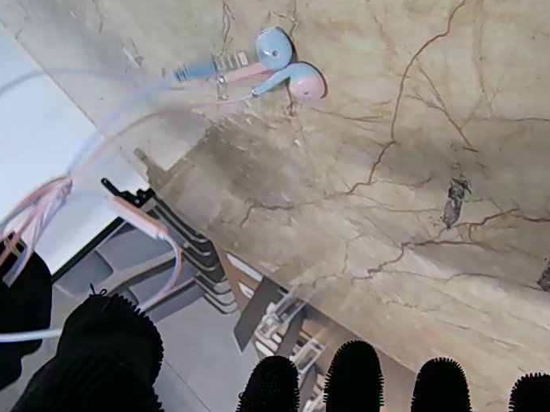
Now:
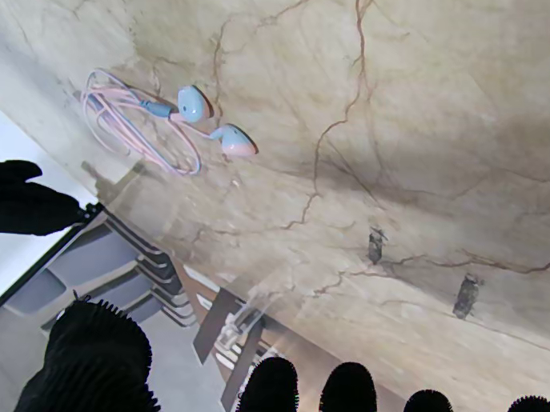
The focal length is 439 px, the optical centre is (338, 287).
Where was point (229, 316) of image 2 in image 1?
[270, 305]
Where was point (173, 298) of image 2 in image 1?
[215, 286]
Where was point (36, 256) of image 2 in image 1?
[87, 238]
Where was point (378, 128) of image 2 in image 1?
[488, 36]
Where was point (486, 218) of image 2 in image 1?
out of view
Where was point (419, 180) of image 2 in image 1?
[530, 103]
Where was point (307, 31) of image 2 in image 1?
out of view
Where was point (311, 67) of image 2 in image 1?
out of view
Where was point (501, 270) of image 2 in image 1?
out of view
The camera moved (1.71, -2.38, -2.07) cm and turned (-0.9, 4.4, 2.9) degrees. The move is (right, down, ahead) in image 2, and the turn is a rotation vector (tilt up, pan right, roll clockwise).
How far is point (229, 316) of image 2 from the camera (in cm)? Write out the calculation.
Same point in image 1: (270, 305)
Lens distortion: small
Corrected for the turn = (270, 305) rotated by (0.9, -4.4, -2.9) degrees = (236, 303)
Disparity in y = 303 - 316 = -13 px
Pixels from centre = 303 - 287 = 16 px
Depth = (focal length * move down - pixels from centre * move ahead) / disparity = (439 * (-2.38) - 16 * (-2.07)) / (-13) = (-1044.82 - (-33.12)) / (-13) = -1011.7 / (-13) = 77.8 cm
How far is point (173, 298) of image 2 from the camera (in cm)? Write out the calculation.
Same point in image 1: (215, 286)
Lens distortion: small
Corrected for the turn = (215, 286) rotated by (0.9, -4.4, -2.9) degrees = (178, 286)
Disparity in y = 286 - 298 = -12 px
Pixels from centre = 286 - 287 = -1 px
Depth = (focal length * move down - pixels from centre * move ahead) / disparity = (439 * (-2.38) - (-1) * (-2.07)) / (-12) = (-1044.82 - 2.07) / (-12) = -1046.89 / (-12) = 87.2 cm
